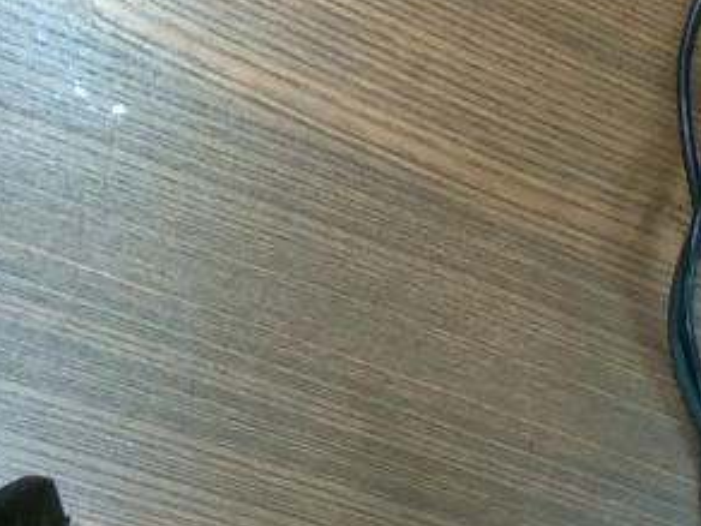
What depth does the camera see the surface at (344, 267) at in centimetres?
21.2 centimeters.
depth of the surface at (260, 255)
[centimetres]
21.2 centimeters.
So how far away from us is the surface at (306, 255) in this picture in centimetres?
21.2 centimeters.
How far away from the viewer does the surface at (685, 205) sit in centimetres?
20.9 centimeters.
